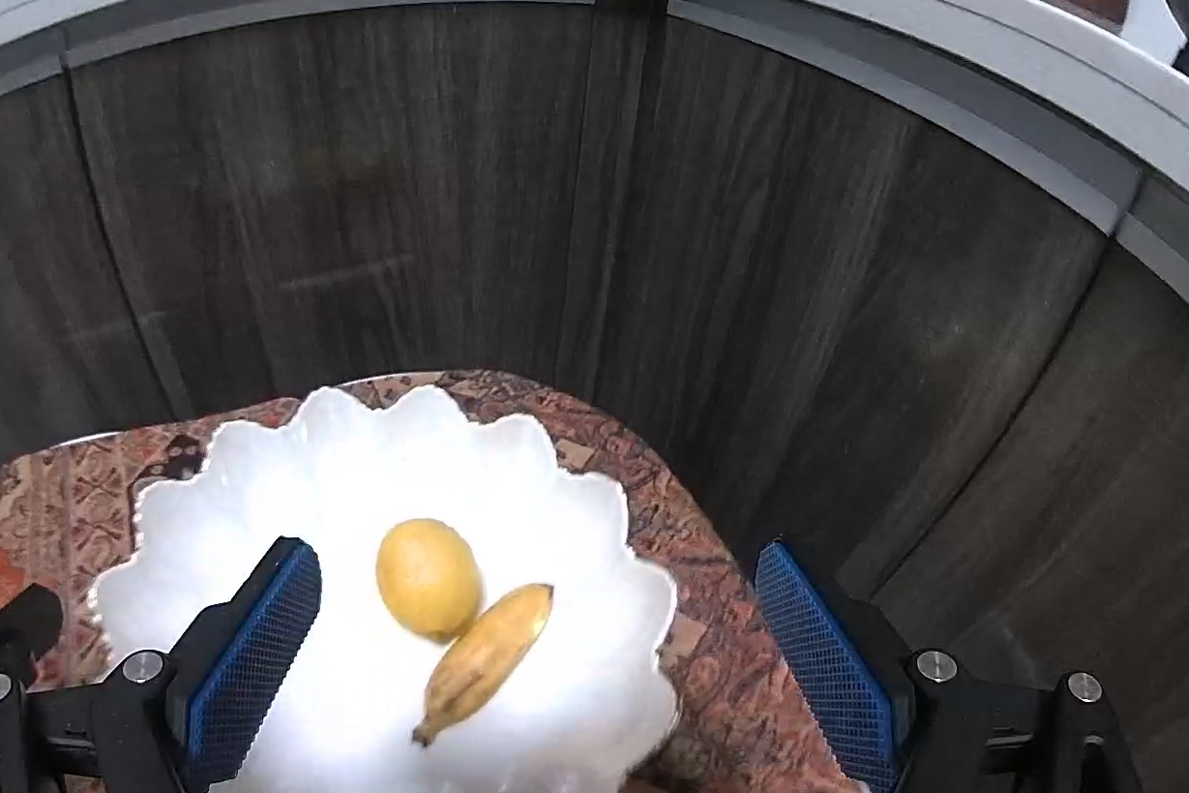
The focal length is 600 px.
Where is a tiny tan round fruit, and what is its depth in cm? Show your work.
Position in the image: (430, 578)
Edges: (385, 534), (471, 620)
Size in pixels = sqrt((471 - 385)^2 + (620 - 534)^2) = 122 px
Actual size: about 6.1 cm
Depth = focal length * actual size / size in pixels = 600 * 6.1 / 122 = 30.0 cm
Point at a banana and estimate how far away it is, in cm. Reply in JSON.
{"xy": [472, 670], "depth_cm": 25.9}
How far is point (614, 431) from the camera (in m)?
0.42
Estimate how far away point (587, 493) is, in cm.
31.0
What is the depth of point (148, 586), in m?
0.25
